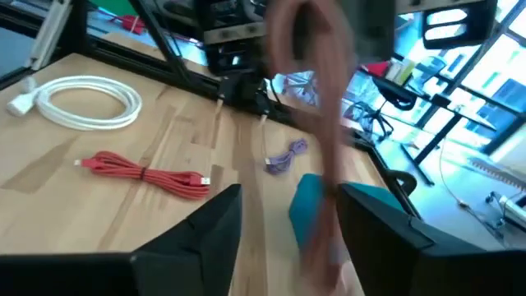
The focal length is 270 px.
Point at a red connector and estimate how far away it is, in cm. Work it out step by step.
Location: (185, 184)
Edge pixels: (82, 159), (207, 189)
Size in the image = sqrt((207 - 82)^2 + (189 - 159)^2) = 129 px
Real size ≈ 15.7 cm
Depth = focal length * real size / size in the image = 270 * 15.7 / 129 = 32.9 cm
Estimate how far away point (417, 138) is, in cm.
371.7
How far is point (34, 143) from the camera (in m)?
0.330
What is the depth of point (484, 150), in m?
3.965
